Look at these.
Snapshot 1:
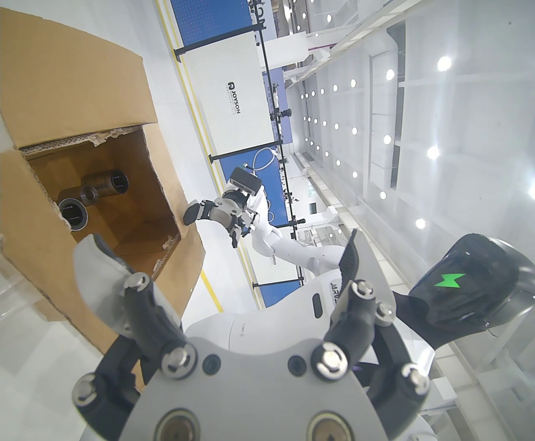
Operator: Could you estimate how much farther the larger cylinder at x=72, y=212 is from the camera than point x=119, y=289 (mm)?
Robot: Around 211 mm
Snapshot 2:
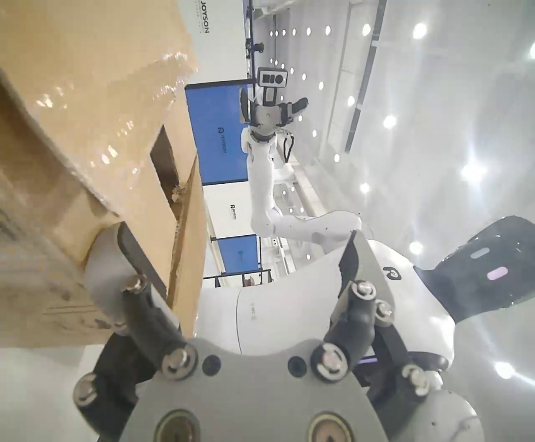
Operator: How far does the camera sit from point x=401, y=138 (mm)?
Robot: Around 4324 mm
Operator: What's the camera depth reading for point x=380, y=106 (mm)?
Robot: Around 4570 mm
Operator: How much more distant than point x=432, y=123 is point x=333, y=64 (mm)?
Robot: Around 1748 mm
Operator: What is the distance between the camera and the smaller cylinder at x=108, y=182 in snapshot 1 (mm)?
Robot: Around 366 mm
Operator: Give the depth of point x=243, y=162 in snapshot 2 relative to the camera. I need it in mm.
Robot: Around 3382 mm
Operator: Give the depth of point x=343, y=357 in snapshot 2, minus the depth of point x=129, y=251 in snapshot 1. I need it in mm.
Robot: -361 mm
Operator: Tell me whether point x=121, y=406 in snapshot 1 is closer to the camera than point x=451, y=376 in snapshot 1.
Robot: Yes
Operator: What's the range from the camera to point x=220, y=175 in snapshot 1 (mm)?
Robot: Around 3276 mm
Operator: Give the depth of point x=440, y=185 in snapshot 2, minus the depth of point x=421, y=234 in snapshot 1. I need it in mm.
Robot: -925 mm
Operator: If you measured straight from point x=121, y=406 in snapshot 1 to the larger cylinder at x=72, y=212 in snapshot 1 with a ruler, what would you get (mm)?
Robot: Around 332 mm
